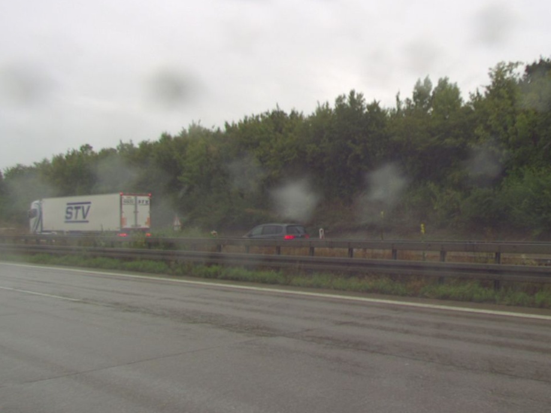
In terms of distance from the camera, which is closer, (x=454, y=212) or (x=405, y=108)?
(x=454, y=212)

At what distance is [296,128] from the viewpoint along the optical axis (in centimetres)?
6111

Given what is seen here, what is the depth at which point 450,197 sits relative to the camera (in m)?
41.3

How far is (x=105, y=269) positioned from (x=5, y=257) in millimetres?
9900

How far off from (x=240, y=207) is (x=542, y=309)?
4806 centimetres

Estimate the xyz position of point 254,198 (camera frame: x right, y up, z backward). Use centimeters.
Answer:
(-182, 74, -5629)

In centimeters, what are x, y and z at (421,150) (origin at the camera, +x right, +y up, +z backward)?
(1090, 410, -4377)

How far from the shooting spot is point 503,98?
41.2 metres

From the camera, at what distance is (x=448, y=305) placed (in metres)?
11.2

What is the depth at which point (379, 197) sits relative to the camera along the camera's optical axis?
157 ft

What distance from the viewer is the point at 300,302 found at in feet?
38.5

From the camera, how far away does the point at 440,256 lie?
44.5 feet

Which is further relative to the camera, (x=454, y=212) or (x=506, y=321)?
(x=454, y=212)

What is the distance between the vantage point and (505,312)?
9.58m

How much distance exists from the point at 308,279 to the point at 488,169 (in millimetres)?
29500

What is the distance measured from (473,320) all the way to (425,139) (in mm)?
33966

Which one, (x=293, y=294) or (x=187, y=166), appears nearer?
(x=293, y=294)

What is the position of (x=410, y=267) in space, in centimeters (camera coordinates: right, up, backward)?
(296, -130, -1280)

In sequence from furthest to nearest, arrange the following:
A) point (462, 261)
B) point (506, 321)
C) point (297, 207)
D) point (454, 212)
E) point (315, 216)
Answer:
point (297, 207)
point (315, 216)
point (454, 212)
point (462, 261)
point (506, 321)

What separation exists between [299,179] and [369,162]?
10010mm

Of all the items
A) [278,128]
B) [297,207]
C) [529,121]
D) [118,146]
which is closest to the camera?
[529,121]

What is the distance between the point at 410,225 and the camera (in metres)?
42.5

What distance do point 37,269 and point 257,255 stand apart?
1049 cm
